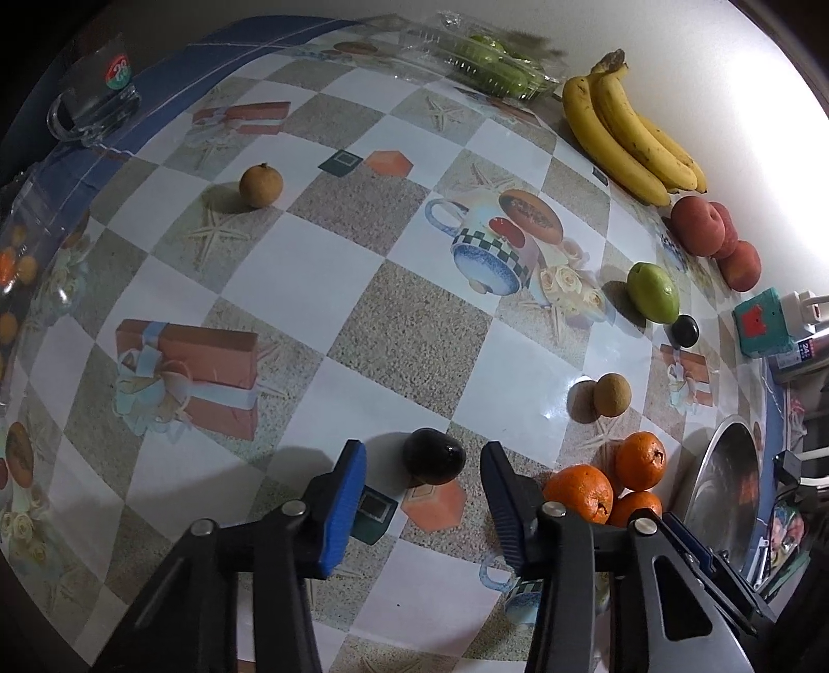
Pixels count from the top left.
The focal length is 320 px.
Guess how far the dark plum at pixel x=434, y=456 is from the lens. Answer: About 12.7 centimetres.
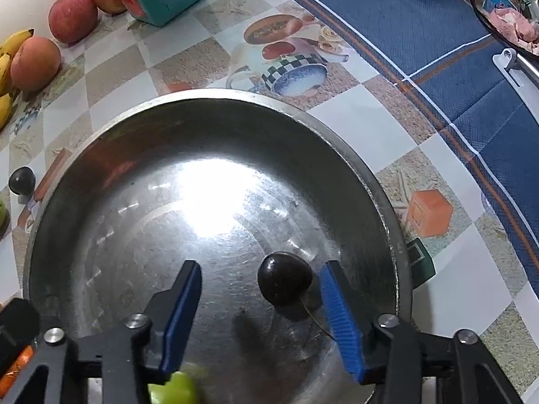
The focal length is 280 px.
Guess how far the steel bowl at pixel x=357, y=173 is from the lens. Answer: About 13.0 centimetres.
